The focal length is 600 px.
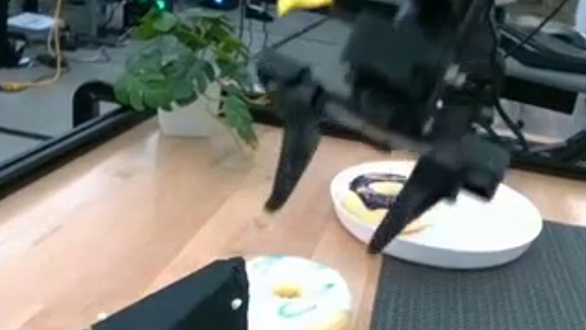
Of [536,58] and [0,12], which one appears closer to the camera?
[536,58]

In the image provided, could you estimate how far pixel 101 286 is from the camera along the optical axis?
0.428 metres

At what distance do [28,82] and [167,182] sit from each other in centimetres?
329.8

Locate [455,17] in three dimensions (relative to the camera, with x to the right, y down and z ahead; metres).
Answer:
(0.103, -0.094, 0.369)

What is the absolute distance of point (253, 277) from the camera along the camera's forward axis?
15.99 inches

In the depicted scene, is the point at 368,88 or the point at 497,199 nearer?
the point at 368,88

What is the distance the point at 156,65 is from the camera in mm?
629

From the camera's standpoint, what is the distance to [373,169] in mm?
576

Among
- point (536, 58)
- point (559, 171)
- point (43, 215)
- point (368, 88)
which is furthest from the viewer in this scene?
point (536, 58)

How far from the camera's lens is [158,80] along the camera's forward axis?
0.620 metres

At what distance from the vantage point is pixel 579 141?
2.270 ft

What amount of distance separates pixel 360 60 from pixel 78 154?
14.37 inches

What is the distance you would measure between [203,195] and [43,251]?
0.147 metres

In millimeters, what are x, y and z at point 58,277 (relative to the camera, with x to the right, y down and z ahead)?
(-154, 75, 434)

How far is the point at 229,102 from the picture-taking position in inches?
24.79

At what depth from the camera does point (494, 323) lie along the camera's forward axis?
41.1cm

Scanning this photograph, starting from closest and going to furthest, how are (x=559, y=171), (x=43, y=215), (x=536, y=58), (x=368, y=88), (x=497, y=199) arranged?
1. (x=368, y=88)
2. (x=43, y=215)
3. (x=497, y=199)
4. (x=559, y=171)
5. (x=536, y=58)

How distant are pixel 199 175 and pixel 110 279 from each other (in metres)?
0.189

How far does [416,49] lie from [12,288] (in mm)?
300

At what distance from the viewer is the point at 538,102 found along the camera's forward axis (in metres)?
0.985

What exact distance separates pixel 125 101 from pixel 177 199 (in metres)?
0.121

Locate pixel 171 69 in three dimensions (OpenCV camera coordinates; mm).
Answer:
(-117, -96, 629)

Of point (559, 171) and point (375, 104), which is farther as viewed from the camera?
point (559, 171)
